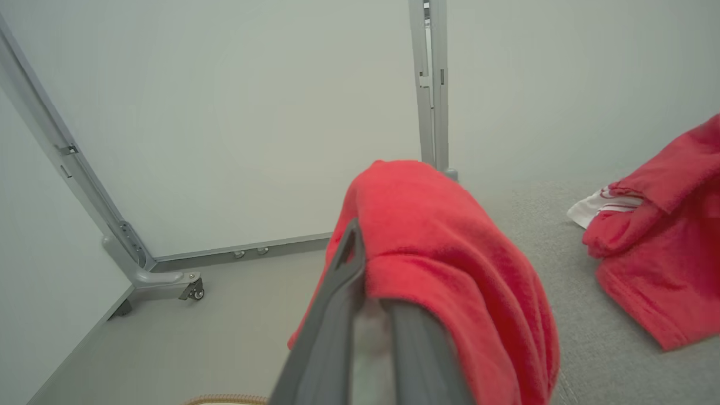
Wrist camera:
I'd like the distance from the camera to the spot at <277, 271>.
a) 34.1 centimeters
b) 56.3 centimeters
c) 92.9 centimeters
c
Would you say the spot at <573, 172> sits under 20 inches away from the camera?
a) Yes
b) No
b
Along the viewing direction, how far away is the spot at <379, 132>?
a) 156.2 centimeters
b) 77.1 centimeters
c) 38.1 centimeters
b
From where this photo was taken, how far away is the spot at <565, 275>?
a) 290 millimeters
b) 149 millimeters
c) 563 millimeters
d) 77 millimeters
a
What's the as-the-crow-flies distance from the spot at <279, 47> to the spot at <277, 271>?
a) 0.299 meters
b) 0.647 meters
b
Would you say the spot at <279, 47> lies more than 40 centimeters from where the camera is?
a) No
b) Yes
b
